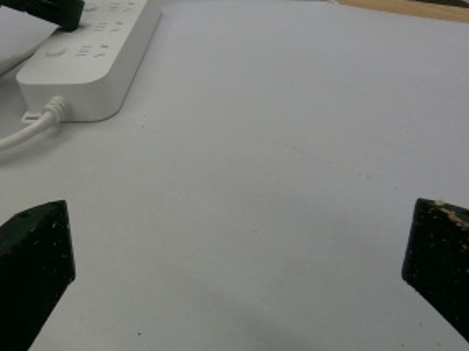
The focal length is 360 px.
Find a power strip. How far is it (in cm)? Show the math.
Location: (81, 66)
Endpoints: (28, 59), (141, 59)
Size in the image = 141 − 28 = 113 px
Physical size ≈ 8.4 cm
Depth = focal length × physical size ÷ size in the image = 360 × 8.4 ÷ 113 = 26.8 cm
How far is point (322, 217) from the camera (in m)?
0.18
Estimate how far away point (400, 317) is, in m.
0.15
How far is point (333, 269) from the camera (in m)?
0.16
